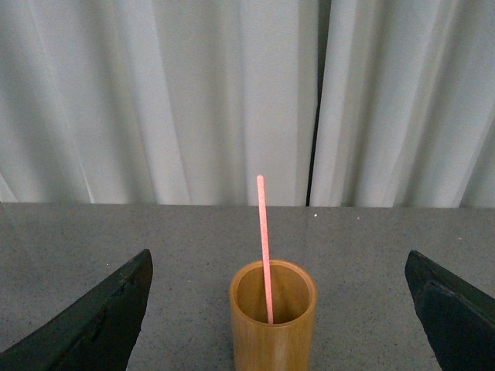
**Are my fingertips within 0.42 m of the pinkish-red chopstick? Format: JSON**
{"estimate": true}

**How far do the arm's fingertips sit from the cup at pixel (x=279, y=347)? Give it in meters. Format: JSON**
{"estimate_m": 0.200}

